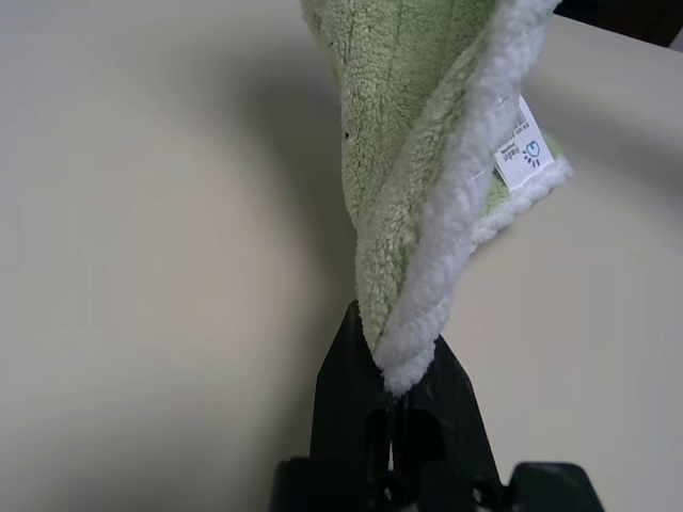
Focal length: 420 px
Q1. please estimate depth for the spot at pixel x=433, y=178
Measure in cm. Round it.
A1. 8 cm

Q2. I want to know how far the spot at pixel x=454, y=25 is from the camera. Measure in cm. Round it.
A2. 10 cm

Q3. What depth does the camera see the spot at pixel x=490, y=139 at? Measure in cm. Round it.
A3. 8 cm

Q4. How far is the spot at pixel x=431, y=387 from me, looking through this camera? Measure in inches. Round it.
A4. 3 in

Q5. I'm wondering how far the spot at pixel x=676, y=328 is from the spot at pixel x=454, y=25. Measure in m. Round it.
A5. 0.14 m

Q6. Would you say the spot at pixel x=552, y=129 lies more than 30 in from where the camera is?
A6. no

